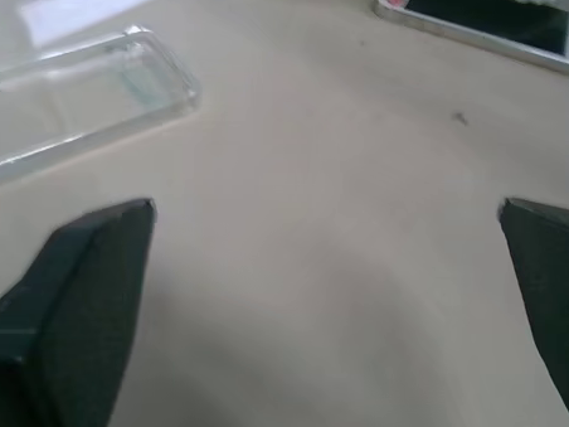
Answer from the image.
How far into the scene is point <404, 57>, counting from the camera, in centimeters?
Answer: ~24.8 centimeters.
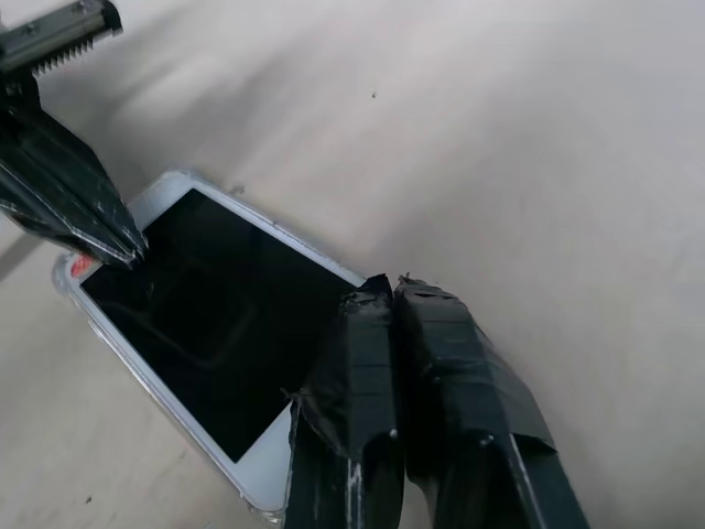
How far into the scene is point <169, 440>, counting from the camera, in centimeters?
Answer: ~10.2 centimeters.
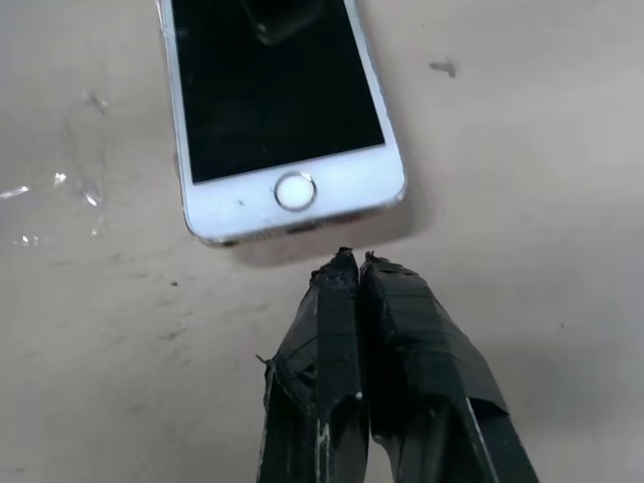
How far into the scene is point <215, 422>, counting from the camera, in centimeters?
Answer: ~9.9 centimeters.
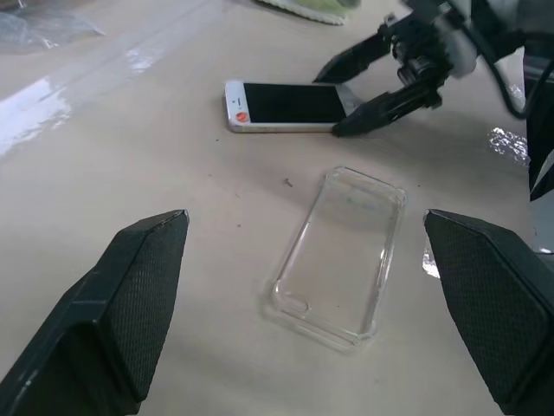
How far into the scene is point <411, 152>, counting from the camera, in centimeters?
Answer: ~28.6 centimeters.
